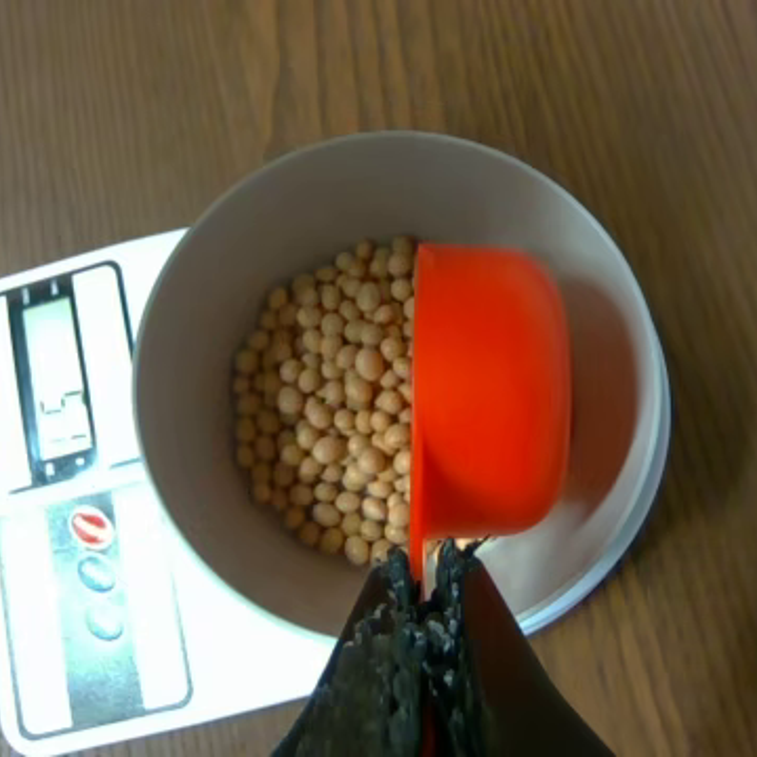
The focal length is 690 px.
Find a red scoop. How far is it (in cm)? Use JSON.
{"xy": [490, 326], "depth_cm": 12.5}
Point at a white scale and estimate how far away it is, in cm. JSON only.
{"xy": [135, 652], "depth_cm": 20.2}
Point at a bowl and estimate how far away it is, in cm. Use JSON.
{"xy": [379, 186], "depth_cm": 18.0}
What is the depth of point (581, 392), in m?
0.18
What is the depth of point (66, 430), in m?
0.22
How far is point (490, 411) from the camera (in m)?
0.12
